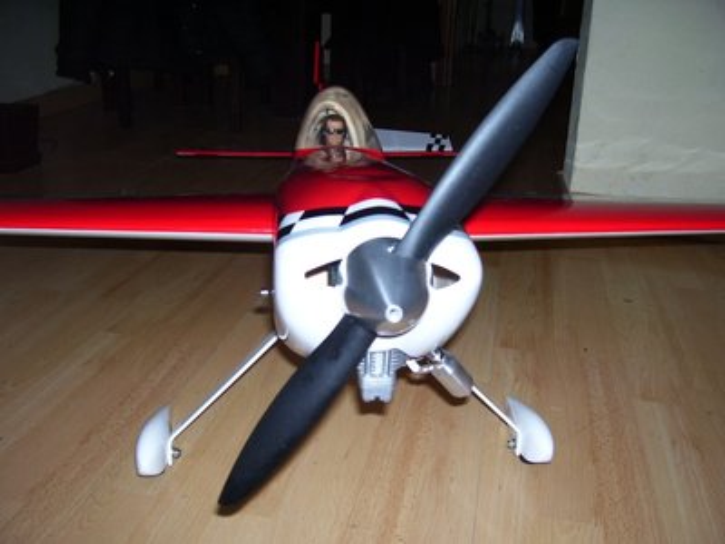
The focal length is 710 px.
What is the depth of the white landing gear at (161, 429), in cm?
77.8
